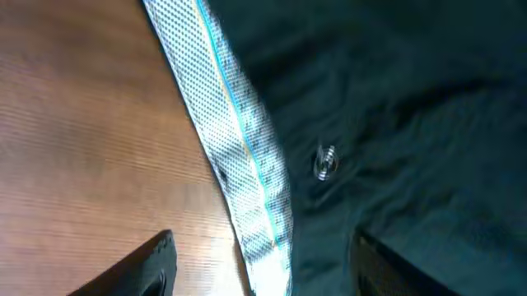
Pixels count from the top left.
**Question:** What's the distance from my viewpoint to the garment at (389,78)? Tell me briefly.
**Answer:** Maybe 16.4 cm.

**Question:** alignment move for the garment? Answer in a sentence.
**Answer:** I'd say 7.7 cm right and 3.9 cm up.

